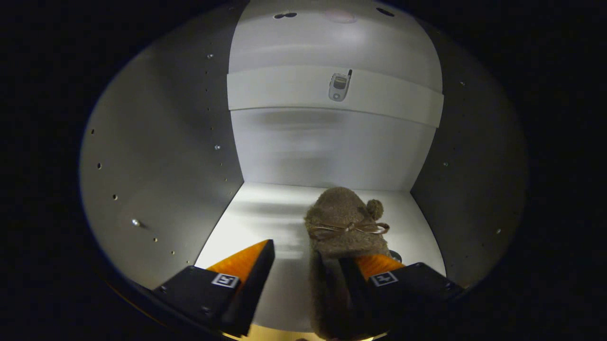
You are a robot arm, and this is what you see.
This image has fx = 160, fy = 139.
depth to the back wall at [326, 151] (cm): 22
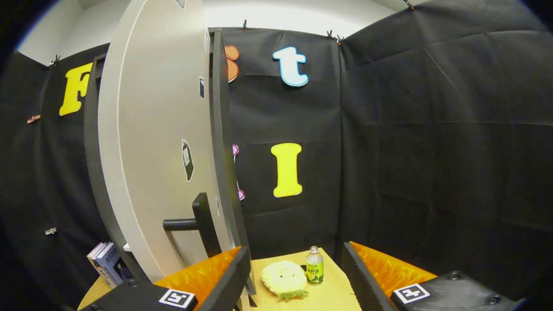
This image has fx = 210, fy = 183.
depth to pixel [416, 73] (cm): 64
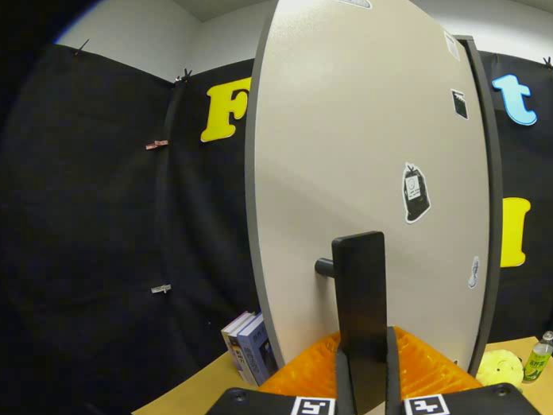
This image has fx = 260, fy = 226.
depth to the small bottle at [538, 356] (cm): 27
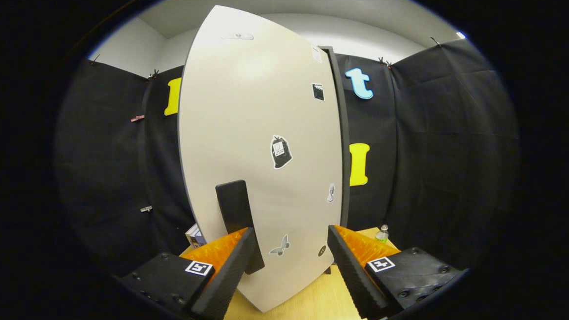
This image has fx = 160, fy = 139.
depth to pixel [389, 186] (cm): 98
